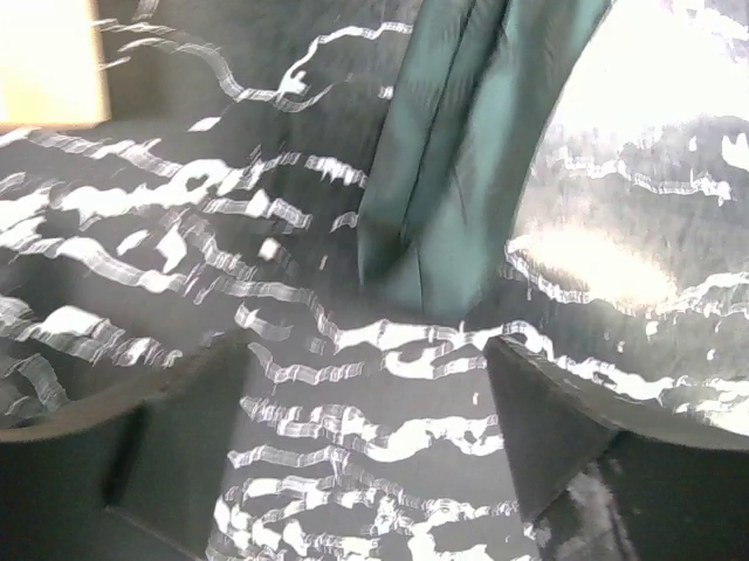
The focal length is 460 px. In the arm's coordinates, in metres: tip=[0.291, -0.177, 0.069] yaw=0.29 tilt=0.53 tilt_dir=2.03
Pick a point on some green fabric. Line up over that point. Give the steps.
Green fabric: pixel (487, 64)
Where the gripper would land: (386, 279)
Gap right in the image ≈ 0.037 m
Gap up in the image ≈ 0.089 m
Image right, in the arm's axes = (cos(yaw), sin(yaw)) = (cos(0.29), sin(0.29)) = (0.958, 0.286)
Image up, in the arm's axes = (-sin(yaw), cos(yaw)) = (-0.286, 0.958)
Move = gap right * image right + gap up * image up = 0.037 * (0.958, 0.286) + 0.089 * (-0.286, 0.958) = (0.010, 0.096) m
Goal = tip + move = (0.291, -0.177) + (0.010, 0.096) = (0.301, -0.081) m
Distance to move = sqrt(0.010^2 + 0.096^2) = 0.097 m
Lined up before the move (within 0.02 m)? 0.097 >= 0.02, so no
